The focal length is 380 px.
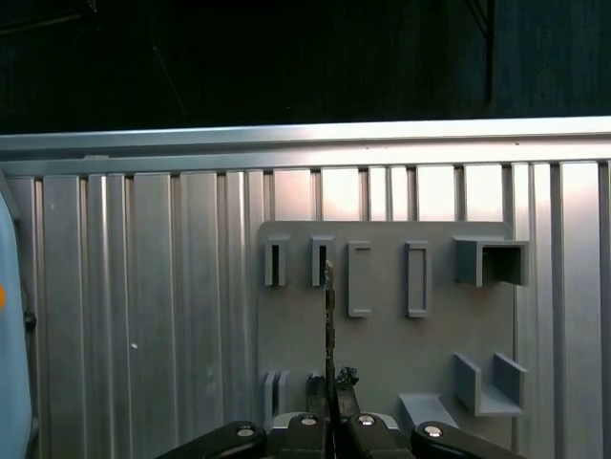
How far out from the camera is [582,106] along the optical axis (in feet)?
3.787

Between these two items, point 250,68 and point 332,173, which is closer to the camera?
point 332,173

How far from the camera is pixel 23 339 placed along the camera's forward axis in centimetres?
29.2

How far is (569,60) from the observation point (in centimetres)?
115.6

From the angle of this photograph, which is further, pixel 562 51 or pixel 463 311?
pixel 562 51

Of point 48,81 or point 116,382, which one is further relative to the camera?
point 48,81

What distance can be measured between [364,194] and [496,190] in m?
0.110

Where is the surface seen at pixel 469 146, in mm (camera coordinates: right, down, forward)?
(137, -73, 314)

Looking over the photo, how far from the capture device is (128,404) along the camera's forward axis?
1.054 ft

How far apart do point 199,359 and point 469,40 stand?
124.6 centimetres

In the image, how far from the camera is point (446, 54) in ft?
3.791

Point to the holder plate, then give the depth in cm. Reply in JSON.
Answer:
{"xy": [382, 343], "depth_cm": 30.9}

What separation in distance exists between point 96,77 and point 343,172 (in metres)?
1.176

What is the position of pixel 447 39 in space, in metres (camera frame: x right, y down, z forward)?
(0.441, -0.601, 1.157)

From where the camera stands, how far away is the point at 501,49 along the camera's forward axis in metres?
1.156

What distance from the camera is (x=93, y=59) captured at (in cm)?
117.0

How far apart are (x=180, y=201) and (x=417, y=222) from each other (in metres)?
0.198

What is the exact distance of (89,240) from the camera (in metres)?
0.320
